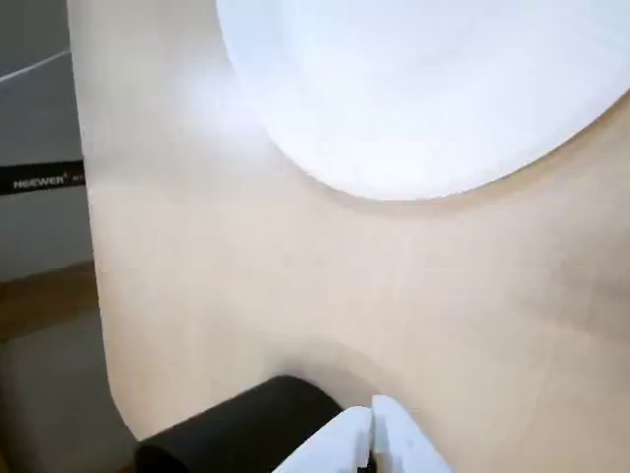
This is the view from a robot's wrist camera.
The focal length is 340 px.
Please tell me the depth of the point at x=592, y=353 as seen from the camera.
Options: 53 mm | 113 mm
113 mm
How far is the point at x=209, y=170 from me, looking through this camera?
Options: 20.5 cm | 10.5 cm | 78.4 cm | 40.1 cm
20.5 cm
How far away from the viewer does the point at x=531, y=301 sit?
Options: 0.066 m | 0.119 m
0.119 m
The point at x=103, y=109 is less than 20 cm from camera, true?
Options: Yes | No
No
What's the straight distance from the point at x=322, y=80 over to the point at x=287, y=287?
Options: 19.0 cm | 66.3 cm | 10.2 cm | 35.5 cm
10.2 cm
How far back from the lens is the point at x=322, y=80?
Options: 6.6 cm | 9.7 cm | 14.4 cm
14.4 cm
